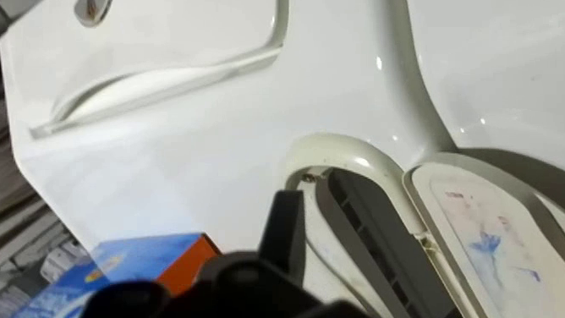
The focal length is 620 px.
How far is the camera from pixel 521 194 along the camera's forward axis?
0.291 m

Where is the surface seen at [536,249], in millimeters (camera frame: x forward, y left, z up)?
(301, -127, -45)

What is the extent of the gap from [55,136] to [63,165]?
0.166 ft

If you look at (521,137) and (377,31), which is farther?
(377,31)

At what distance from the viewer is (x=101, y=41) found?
58.1cm

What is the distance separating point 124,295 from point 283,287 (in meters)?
0.027

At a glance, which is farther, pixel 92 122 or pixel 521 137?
pixel 92 122

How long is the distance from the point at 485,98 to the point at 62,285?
0.608 metres

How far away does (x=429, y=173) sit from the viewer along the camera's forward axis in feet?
1.064

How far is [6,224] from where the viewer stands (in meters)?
2.492

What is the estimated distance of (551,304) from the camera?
320 millimetres

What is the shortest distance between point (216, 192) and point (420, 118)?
0.253 m

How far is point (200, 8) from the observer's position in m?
0.438

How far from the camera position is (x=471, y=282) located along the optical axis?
363 mm

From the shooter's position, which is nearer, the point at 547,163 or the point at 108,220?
the point at 547,163

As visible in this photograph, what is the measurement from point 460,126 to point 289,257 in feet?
0.644

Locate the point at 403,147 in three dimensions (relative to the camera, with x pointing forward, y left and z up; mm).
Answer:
(333, -66, 6)

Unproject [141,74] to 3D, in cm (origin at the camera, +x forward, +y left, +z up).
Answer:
(53.5, 11.6, 7.2)

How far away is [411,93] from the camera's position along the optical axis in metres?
0.313

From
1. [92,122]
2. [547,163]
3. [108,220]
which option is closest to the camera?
[547,163]

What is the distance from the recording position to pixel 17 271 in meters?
2.495

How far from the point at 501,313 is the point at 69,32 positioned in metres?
0.492

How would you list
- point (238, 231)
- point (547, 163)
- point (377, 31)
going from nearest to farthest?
point (547, 163), point (377, 31), point (238, 231)
